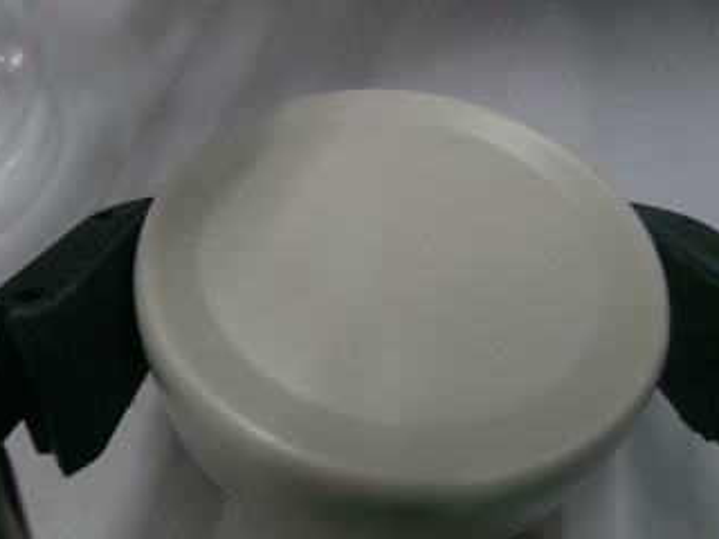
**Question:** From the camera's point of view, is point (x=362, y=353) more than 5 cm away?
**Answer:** yes

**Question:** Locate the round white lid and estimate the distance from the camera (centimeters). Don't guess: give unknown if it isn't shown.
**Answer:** (x=401, y=304), 7.4 cm

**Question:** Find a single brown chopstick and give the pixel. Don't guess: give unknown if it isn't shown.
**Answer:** unknown

